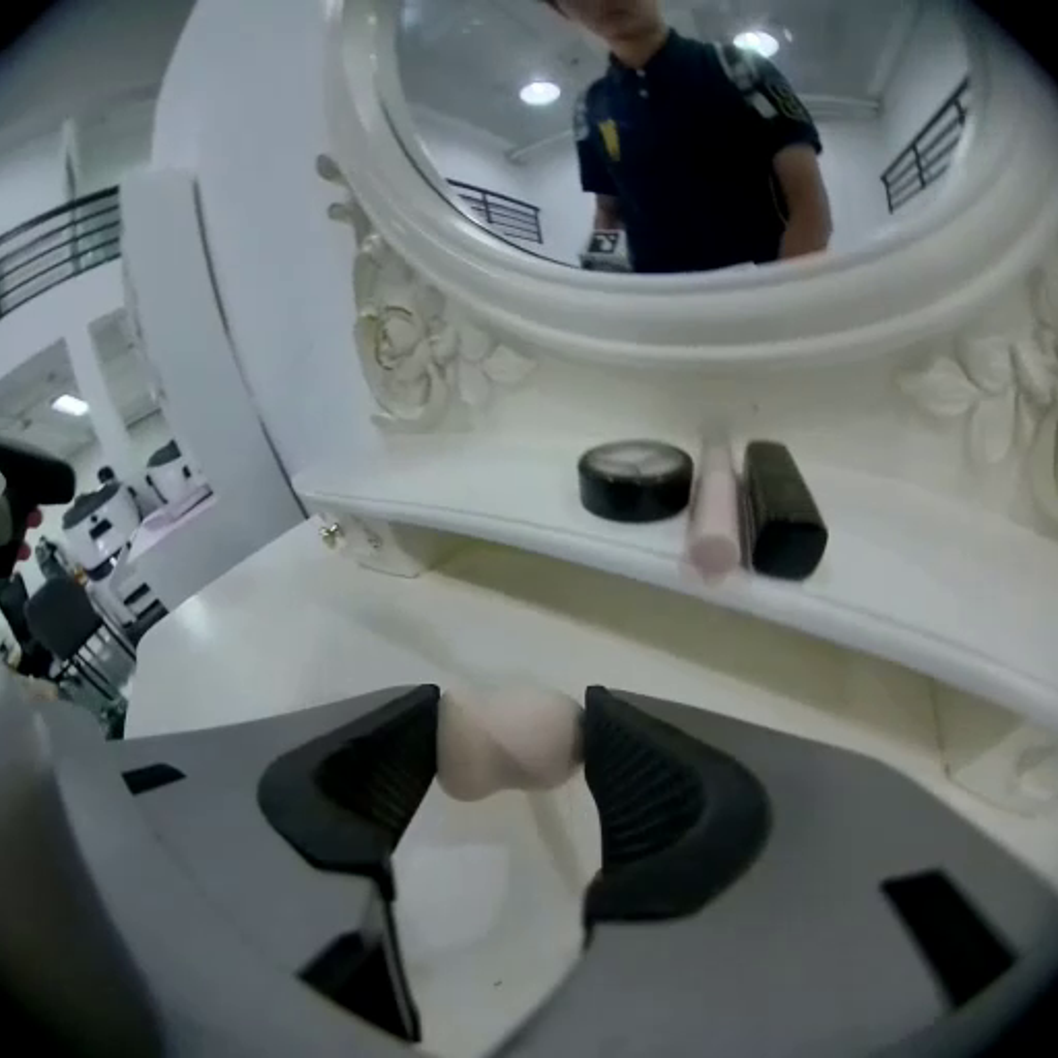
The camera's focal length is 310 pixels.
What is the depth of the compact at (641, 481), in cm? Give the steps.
Real size ≈ 4.6 cm
Edges: (579, 481), (691, 481)
Size in pixels = 691 - 579 = 112 px
Depth = focal length × real size / size in pixels = 310 × 4.6 / 112 = 12.7 cm
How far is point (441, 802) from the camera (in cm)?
12.3
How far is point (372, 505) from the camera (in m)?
0.20
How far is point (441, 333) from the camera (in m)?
0.24
